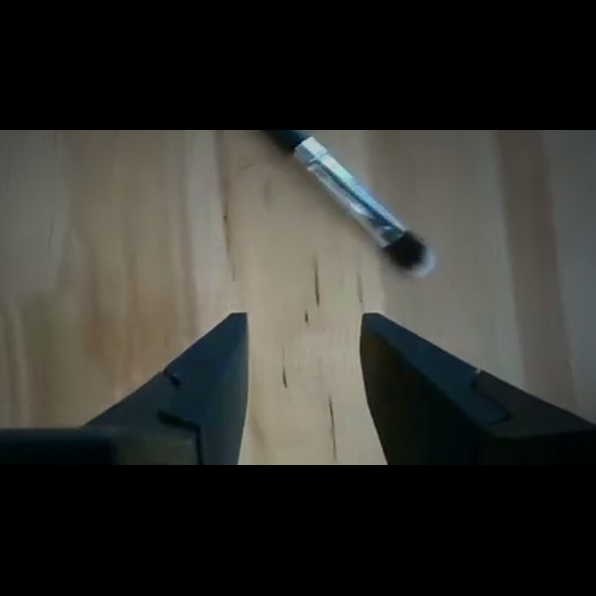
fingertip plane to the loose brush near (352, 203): 4.3 cm.
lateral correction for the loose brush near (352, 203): Right.
